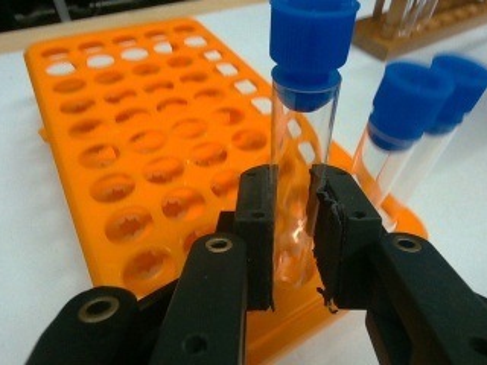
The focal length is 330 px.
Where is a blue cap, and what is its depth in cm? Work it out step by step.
Position in the image: (469, 72)
Edges: (458, 124), (463, 57)
Size in the image = sqrt((463 - 458)^2 + (124 - 57)^2) = 67 px
True size ≈ 1.8 cm
Distance from the camera = focal length * true size / size in the image = 330 * 1.8 / 67 = 8.9 cm
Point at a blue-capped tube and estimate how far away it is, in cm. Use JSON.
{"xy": [312, 23], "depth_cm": 5.7}
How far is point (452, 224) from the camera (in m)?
0.201
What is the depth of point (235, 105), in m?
0.186
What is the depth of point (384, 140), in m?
0.087
